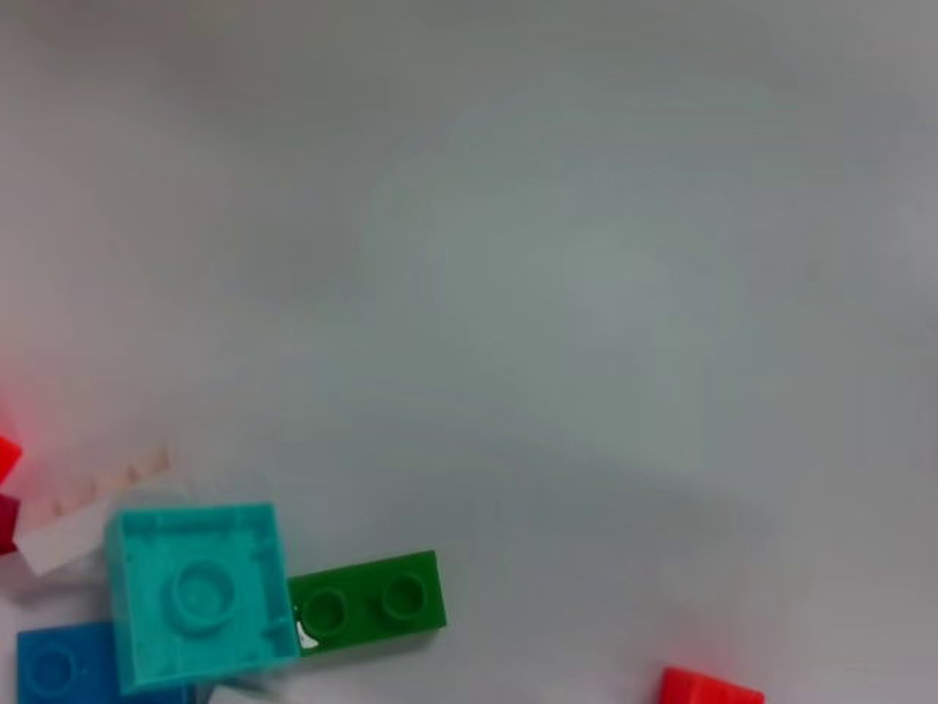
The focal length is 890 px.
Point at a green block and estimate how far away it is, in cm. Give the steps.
Location: (367, 600)
Opposite edges: (293, 618), (440, 589)
Size in pixels = √((440 - 293)² + (618 - 589)²) = 150 px
Physical size ≈ 3.0 cm
Distance = focal length · physical size / size in pixels = 890 · 3.0 / 150 = 17.8 cm
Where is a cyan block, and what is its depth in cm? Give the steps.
Location: (198, 594)
Opposite edges: (112, 603), (287, 585)
Size in pixels = √((287 - 112)² + (603 - 585)²) = 176 px
Physical size ≈ 3.2 cm
Distance = focal length · physical size / size in pixels = 890 · 3.2 / 176 = 16.2 cm
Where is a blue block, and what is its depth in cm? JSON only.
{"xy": [57, 666], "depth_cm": 17.0}
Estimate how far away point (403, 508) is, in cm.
19.6
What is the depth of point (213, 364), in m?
0.199
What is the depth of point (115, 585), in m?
0.166
